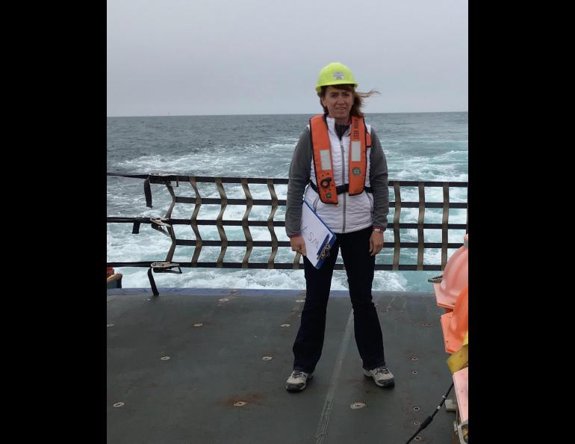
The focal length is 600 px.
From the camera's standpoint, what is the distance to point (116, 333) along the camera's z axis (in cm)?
509

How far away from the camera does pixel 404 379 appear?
4000mm

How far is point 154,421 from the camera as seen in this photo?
3543 mm

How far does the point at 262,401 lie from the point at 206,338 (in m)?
1.28

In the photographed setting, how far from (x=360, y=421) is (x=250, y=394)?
784mm

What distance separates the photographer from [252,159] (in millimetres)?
27438

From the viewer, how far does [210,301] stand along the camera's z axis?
5840 mm

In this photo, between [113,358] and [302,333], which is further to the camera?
[113,358]

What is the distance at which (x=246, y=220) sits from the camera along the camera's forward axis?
6508 millimetres

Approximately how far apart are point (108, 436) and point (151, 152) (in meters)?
34.8

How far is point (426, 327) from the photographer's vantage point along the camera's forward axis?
497 cm

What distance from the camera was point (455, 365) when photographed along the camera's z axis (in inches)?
80.4

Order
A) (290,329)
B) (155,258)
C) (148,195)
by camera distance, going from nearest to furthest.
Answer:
(290,329) < (148,195) < (155,258)

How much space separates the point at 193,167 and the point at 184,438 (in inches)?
979

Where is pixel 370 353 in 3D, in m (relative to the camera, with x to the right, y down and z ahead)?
(0.54, 0.85, 3.90)

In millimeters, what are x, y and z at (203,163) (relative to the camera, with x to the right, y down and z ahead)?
(-4001, -2792, 28672)

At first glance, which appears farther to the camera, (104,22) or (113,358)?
(113,358)

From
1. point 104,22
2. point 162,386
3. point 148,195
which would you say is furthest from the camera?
point 148,195

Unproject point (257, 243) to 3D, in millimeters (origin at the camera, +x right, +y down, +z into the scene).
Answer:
(-339, 238, 6742)

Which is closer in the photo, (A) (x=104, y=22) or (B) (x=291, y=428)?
(A) (x=104, y=22)

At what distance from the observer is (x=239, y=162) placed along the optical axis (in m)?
27.2

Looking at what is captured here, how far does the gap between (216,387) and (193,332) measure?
3.74 ft

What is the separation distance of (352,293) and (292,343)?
1139 mm
